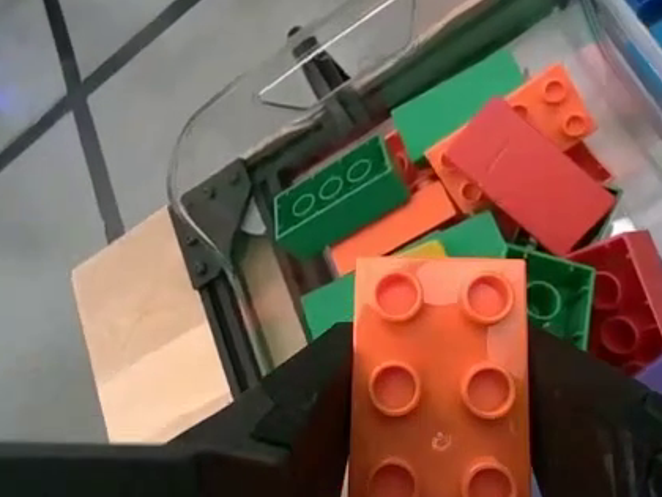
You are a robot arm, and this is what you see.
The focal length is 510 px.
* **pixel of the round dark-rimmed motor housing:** can't see any round dark-rimmed motor housing
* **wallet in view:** no
* **true distance the long brick at (440, 401) to the spot at pixel (109, 270):** 346 millimetres
